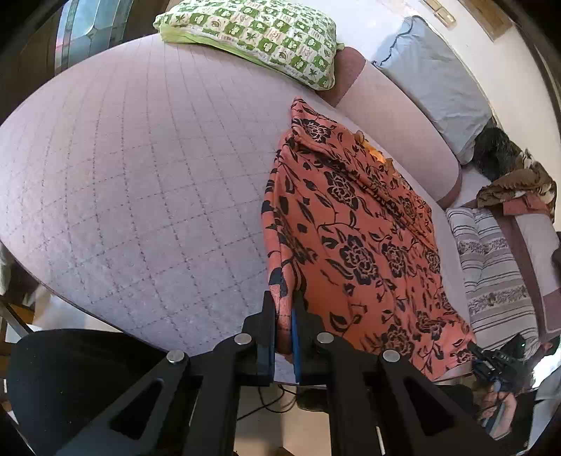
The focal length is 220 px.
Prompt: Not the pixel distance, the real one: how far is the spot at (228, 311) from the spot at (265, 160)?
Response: 22 cm

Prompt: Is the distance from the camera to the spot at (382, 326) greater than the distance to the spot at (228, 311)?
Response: yes

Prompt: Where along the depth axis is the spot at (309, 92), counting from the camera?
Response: 53 cm

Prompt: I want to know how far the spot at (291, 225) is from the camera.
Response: 24 cm

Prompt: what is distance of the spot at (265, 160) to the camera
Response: 31 cm

